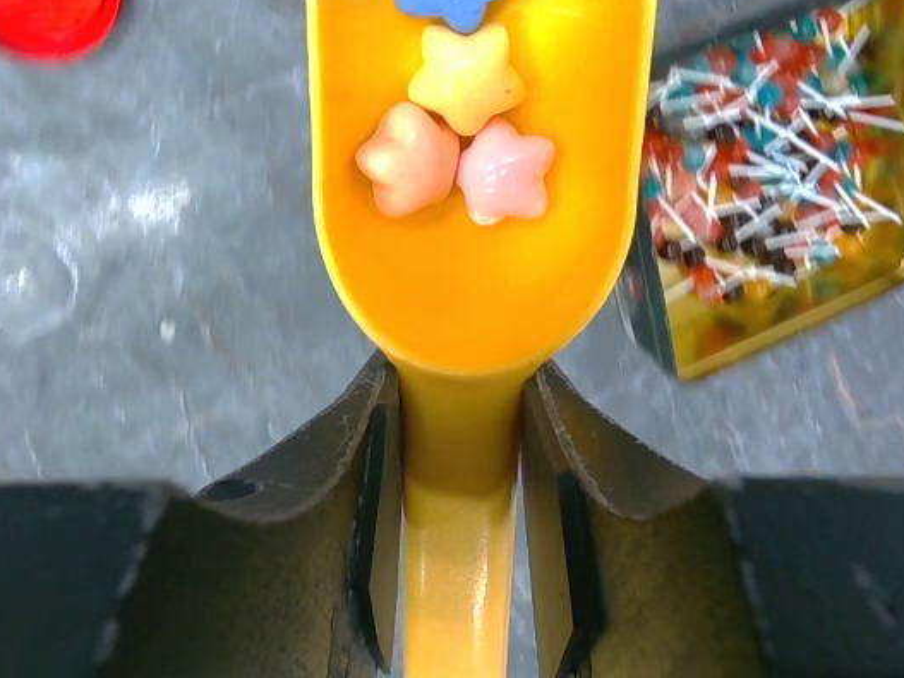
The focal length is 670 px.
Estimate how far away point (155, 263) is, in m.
0.310
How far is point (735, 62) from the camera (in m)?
0.343
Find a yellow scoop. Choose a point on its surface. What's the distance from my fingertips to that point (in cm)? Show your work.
Where the fingertips would meet: pixel (465, 361), depth ≈ 14.9 cm
Yellow scoop: pixel (467, 304), depth ≈ 13.0 cm
Ahead = object depth - fingertip depth = 13.0 - 14.9 = -1.9 cm
Right of the fingertips ≈ 0.1 cm
Down from the fingertips ≈ -1.4 cm
Straight-line distance = √(ahead² + right² + down²) = √((-1.9)² + 0.1² + (-1.4)²) = 2.4 cm
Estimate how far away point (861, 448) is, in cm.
50.7
